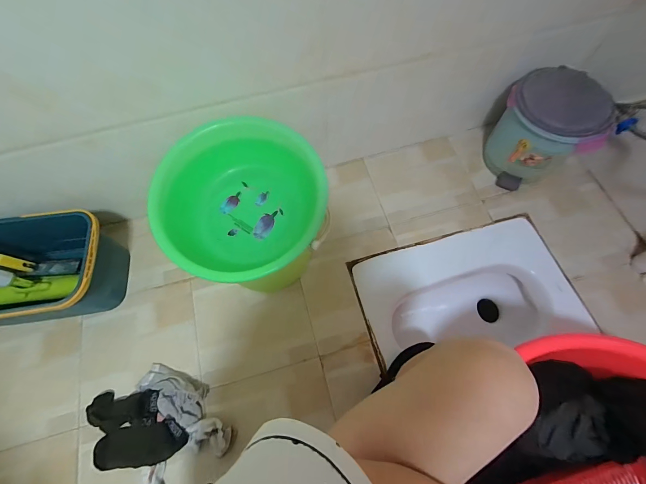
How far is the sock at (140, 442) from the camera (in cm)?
68.3
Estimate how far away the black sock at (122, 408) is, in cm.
70.9
